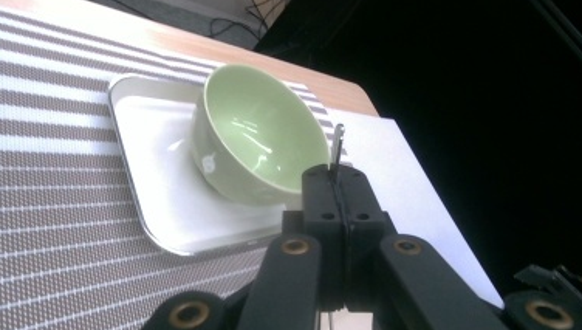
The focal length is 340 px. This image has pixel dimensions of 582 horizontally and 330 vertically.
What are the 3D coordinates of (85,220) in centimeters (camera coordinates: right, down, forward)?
(-12.3, 3.3, 20.3)

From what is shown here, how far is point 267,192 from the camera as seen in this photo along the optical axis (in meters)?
0.23

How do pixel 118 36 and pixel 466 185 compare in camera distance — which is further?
pixel 466 185

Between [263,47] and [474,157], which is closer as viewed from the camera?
[474,157]

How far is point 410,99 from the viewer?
4.534 feet

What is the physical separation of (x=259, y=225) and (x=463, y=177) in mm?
1205

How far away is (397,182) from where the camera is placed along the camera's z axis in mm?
512

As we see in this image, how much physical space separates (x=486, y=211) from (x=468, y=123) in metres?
0.34

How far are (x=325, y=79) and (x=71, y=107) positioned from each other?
0.42 meters

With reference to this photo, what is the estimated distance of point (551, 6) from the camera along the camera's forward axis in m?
1.09

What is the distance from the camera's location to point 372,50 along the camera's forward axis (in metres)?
1.47

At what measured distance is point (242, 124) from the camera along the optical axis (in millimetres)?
308

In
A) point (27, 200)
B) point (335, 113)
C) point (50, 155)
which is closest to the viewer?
point (27, 200)

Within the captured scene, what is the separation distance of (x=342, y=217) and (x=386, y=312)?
2.4 centimetres

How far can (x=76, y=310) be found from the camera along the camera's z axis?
177 millimetres

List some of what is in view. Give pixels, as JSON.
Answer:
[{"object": "thin handle", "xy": [339, 141]}]

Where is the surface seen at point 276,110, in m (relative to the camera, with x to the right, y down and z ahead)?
(-0.013, -0.050, 0.310)

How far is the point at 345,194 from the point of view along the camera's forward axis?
93 mm
